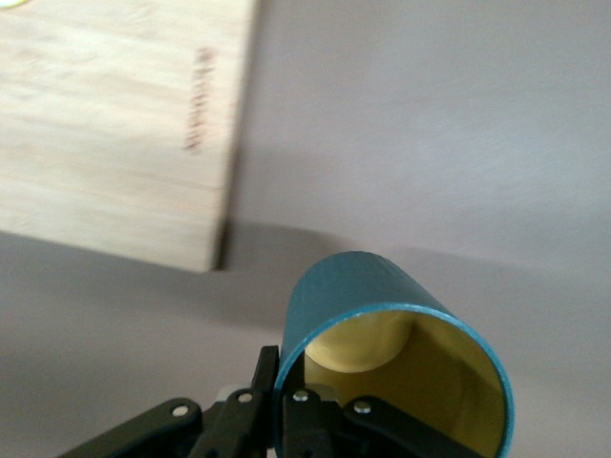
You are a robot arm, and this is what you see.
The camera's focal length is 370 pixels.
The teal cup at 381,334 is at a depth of 21.1 centimetres.
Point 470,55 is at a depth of 24.6 centimetres.
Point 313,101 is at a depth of 25.7 centimetres.
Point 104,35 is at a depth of 23.9 centimetres.
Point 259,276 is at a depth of 28.2 centimetres.
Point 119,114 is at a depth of 24.8 centimetres.
